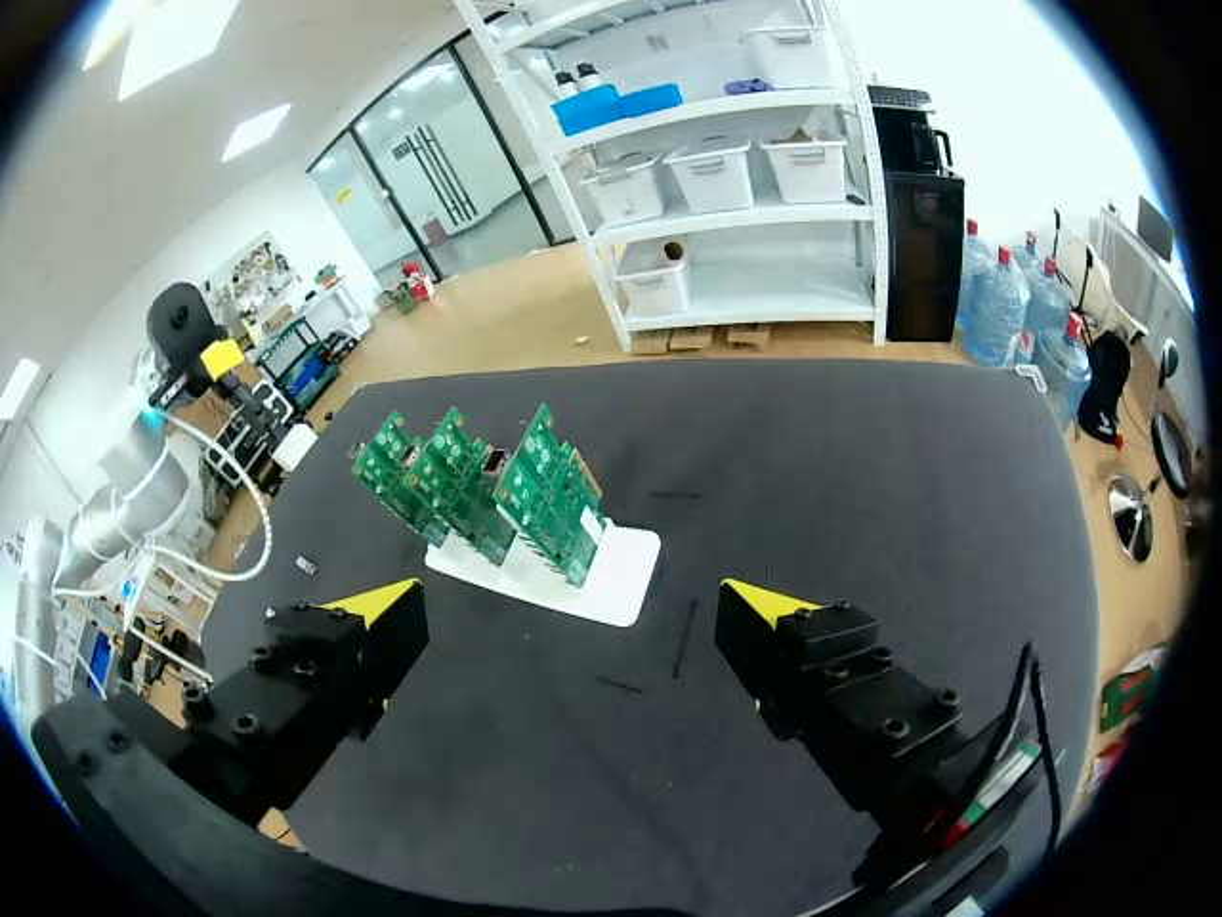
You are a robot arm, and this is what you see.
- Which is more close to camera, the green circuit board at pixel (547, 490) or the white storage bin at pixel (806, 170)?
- The green circuit board.
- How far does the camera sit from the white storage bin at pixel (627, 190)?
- 126.4 cm.
